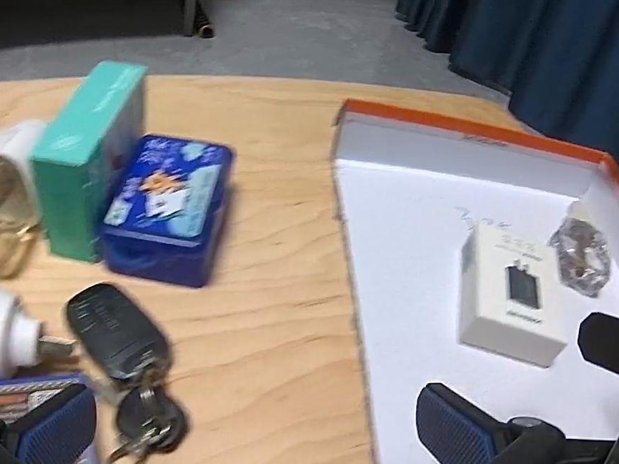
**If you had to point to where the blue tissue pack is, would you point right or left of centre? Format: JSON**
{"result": "left"}

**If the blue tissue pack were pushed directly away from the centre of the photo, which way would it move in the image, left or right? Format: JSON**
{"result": "left"}

